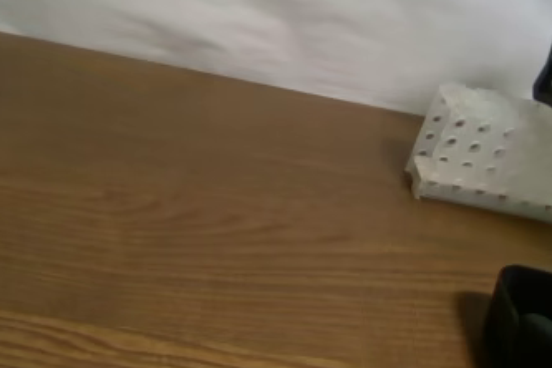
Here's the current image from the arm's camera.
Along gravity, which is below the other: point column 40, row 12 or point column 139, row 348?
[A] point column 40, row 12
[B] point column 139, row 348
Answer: [B] point column 139, row 348
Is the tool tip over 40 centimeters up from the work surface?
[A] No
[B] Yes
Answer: [A] No
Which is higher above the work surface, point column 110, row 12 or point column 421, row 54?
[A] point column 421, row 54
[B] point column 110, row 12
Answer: [A] point column 421, row 54
